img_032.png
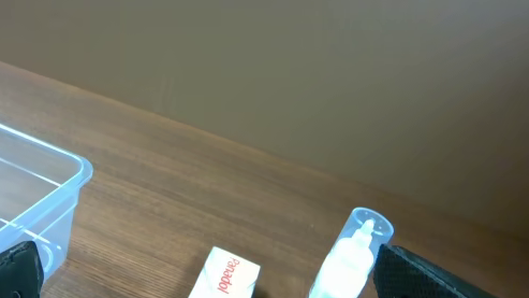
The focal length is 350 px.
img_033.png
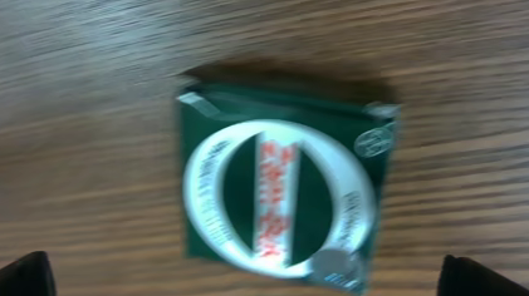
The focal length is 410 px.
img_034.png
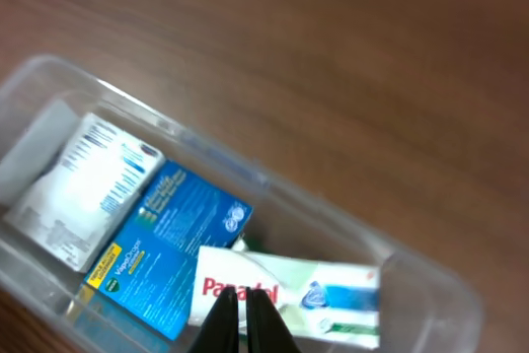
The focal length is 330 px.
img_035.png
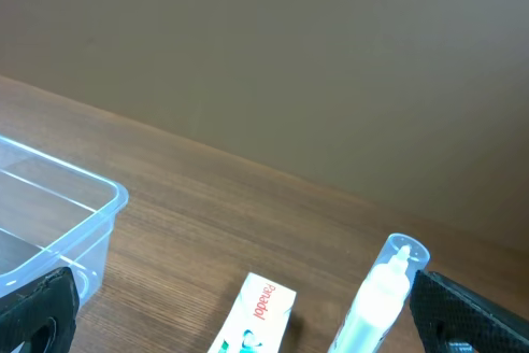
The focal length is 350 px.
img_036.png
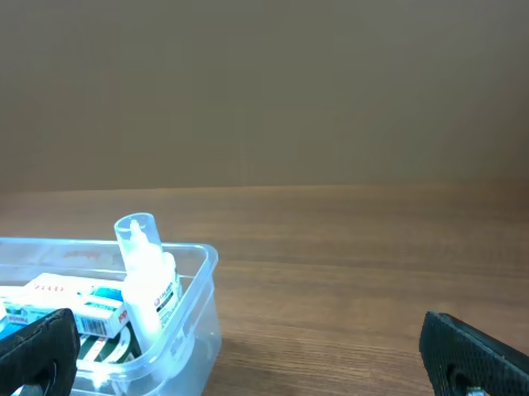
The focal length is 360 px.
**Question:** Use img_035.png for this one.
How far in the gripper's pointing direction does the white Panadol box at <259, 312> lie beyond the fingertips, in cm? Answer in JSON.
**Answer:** {"result_cm": 14.8}

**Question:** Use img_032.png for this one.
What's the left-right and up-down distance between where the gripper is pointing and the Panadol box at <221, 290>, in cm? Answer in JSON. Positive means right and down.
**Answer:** {"right_cm": 0.2, "down_cm": 17.7}

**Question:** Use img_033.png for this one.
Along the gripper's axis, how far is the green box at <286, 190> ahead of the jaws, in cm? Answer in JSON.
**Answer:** {"result_cm": 2.7}

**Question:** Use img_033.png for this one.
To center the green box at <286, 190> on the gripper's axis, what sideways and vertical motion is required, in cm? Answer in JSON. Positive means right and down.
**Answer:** {"right_cm": 0.8, "down_cm": -0.5}

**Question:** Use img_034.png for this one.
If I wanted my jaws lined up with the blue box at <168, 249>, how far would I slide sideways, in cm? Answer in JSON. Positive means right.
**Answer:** {"right_cm": -6.1}

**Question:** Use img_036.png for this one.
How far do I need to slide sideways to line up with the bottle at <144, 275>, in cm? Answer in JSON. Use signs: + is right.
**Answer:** {"right_cm": -8.9}

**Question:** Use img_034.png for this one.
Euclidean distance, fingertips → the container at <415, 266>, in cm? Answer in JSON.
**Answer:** {"result_cm": 23.0}

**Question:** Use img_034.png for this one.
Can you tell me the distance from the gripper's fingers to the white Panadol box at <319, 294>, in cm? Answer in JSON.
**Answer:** {"result_cm": 12.8}

